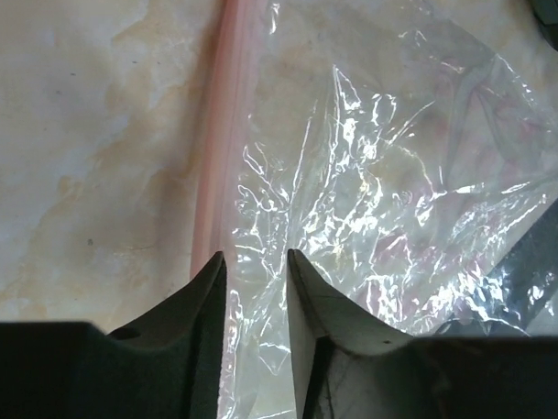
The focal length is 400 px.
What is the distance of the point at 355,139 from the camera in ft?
0.752

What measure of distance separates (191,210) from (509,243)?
1.060 ft

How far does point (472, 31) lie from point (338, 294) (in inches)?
9.42

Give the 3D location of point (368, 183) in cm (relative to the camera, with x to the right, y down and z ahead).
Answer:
(5.5, -1.6, 24.6)

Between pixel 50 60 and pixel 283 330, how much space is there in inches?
7.10

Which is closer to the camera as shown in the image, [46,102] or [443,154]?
[46,102]

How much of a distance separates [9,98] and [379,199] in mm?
203

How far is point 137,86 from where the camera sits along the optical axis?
153 millimetres

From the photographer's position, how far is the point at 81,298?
162 millimetres

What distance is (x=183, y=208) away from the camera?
179mm

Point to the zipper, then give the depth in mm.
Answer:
(216, 162), 180 mm

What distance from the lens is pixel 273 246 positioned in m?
0.214

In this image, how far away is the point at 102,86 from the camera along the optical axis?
0.146m

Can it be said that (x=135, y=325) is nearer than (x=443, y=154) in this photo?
Yes

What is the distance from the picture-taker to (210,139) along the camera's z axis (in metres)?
0.176

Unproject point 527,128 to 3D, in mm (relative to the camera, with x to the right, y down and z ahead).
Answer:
(208, -68, 340)

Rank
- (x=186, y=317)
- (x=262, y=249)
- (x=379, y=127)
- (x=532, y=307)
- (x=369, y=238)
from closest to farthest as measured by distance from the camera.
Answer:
1. (x=186, y=317)
2. (x=262, y=249)
3. (x=379, y=127)
4. (x=369, y=238)
5. (x=532, y=307)

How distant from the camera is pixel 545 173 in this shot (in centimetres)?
38.1
